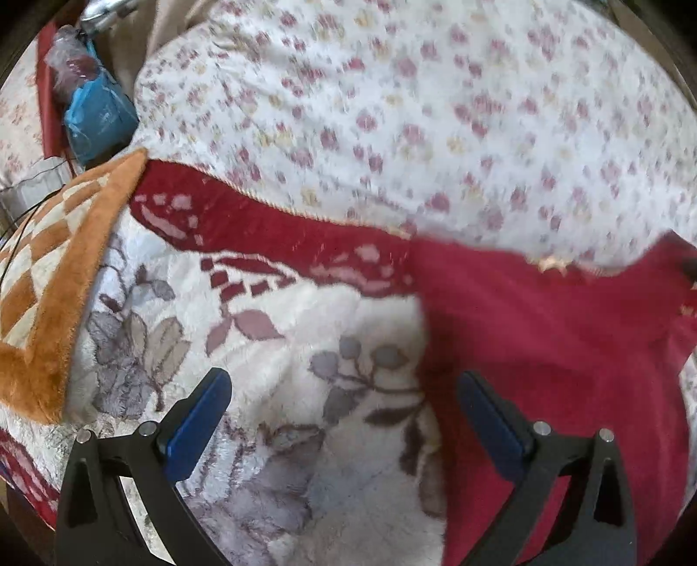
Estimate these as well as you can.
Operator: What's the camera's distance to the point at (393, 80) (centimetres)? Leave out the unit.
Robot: 28.1
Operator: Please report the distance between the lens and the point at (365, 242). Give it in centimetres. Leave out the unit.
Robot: 31.1
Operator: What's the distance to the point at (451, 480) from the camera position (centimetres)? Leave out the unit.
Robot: 12.2
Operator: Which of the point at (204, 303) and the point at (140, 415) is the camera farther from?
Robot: point at (204, 303)
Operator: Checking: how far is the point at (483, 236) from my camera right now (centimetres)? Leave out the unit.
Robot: 31.6
